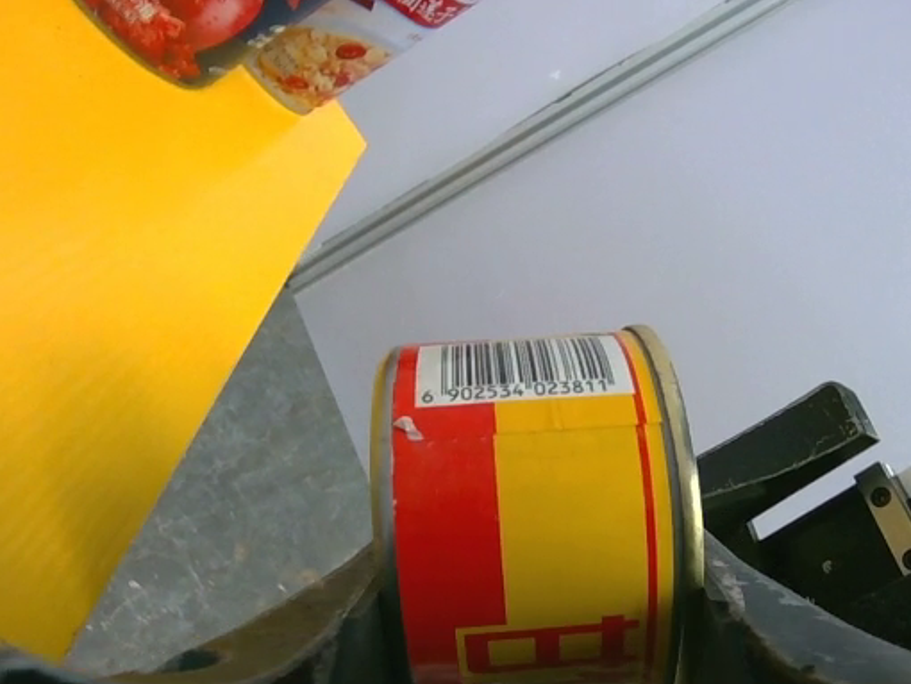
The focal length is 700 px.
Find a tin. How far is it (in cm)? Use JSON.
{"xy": [536, 504], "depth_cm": 9.6}
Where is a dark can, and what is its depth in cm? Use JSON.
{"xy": [192, 40], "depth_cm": 22.6}
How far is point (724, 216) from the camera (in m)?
0.840
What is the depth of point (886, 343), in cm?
79.3
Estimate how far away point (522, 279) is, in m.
0.908
